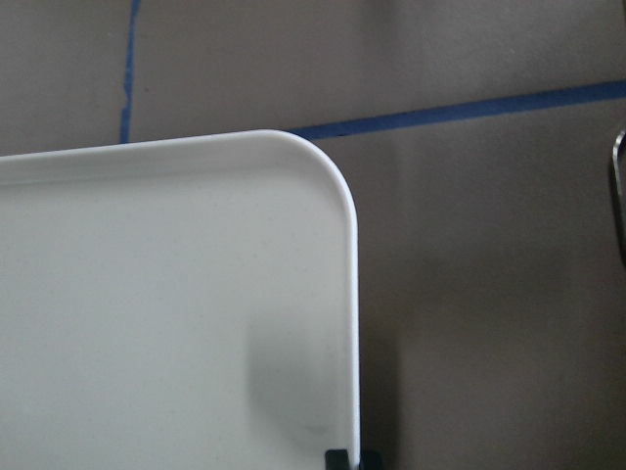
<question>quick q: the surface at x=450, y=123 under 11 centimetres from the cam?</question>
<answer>no</answer>
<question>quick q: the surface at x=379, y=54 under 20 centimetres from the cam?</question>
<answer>no</answer>
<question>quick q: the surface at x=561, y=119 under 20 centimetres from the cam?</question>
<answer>no</answer>
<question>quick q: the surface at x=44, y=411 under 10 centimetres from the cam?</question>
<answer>no</answer>
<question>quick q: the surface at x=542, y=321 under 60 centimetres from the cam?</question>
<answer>yes</answer>
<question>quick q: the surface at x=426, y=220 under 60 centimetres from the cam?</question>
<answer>yes</answer>
